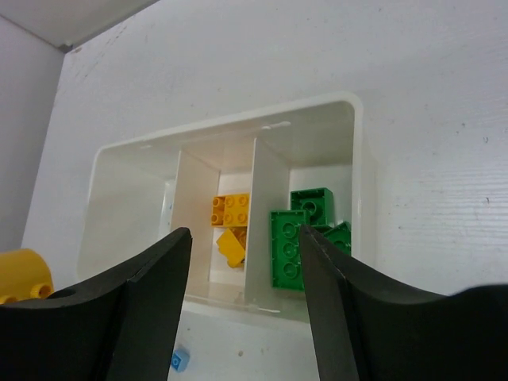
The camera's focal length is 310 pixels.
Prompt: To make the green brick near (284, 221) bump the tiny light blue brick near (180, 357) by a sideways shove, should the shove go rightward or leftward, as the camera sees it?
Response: Leftward

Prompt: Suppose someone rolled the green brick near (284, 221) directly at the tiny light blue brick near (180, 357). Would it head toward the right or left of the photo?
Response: Left

